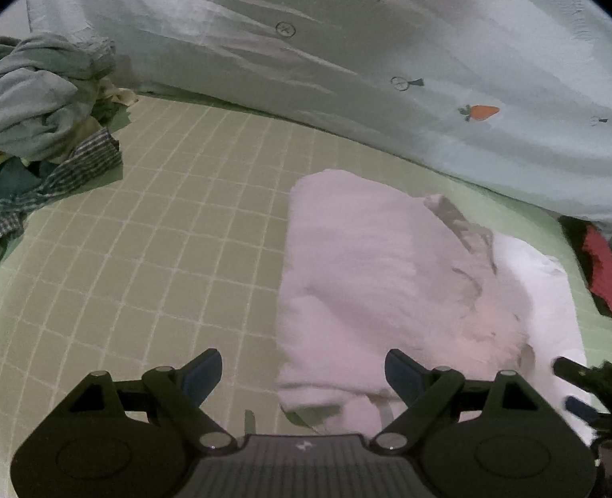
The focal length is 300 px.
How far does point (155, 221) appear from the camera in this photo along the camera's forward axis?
290mm

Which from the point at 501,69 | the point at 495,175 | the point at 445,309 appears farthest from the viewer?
the point at 495,175

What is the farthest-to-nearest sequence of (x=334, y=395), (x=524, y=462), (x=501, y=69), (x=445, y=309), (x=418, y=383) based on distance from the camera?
(x=501, y=69)
(x=445, y=309)
(x=334, y=395)
(x=418, y=383)
(x=524, y=462)

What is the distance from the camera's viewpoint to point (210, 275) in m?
0.266

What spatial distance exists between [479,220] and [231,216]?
15.99 inches

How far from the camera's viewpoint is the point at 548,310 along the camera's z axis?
356 millimetres

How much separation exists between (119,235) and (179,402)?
0.866ft

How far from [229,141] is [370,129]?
0.234m

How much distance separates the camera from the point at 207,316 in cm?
24.0

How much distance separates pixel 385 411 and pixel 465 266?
0.170 metres

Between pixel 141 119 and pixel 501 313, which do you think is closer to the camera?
pixel 501 313

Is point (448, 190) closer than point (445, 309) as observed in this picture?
No

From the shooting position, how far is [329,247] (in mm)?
238

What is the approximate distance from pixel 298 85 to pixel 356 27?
5.38 inches

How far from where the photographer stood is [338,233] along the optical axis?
0.801ft

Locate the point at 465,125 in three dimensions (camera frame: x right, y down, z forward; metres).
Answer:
(0.265, -0.214, 0.414)

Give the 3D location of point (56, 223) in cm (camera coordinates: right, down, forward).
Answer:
(-29.3, -3.9, 25.5)

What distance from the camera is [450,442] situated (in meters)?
0.049

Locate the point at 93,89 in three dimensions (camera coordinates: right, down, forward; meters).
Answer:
(-0.316, -0.252, 0.311)

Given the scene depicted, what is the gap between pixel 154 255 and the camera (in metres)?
0.265

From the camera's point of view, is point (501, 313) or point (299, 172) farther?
point (299, 172)

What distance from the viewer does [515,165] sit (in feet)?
1.458

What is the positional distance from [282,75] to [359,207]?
0.298 meters
